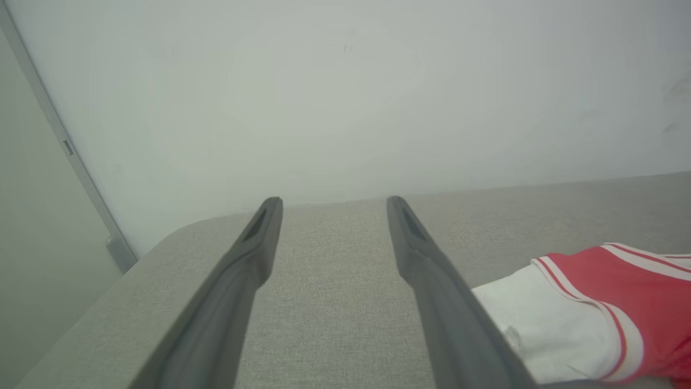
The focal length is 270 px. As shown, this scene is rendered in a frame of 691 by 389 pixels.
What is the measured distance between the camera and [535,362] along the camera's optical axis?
18.5 cm

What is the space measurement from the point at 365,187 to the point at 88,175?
738 millimetres

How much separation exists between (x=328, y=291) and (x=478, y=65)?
1.756ft

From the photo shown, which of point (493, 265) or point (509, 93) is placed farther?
point (509, 93)

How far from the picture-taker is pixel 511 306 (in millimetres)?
228

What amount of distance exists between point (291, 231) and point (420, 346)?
0.25 metres

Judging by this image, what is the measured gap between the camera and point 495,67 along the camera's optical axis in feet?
1.77

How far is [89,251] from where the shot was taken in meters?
0.67

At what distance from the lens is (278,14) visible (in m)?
0.51

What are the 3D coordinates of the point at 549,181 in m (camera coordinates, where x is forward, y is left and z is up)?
(0.642, -0.513, 0.015)

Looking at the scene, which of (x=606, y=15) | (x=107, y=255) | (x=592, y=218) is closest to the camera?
(x=592, y=218)

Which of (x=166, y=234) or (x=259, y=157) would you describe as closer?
(x=259, y=157)

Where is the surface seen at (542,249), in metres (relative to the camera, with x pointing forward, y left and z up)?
(0.295, -0.228, -0.071)

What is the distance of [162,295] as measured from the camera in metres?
0.32

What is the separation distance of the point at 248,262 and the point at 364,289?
22.9 cm

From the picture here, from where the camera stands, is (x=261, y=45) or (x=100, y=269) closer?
(x=261, y=45)

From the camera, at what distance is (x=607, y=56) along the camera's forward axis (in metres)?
0.52

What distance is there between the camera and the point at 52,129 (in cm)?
59.0

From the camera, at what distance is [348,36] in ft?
1.73

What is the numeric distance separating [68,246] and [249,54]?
64.5cm

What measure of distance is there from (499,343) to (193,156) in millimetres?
730

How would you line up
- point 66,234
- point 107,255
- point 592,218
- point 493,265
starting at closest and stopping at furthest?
1. point 493,265
2. point 592,218
3. point 66,234
4. point 107,255

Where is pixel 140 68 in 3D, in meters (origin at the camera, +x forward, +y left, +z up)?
(0.563, 0.448, 0.263)
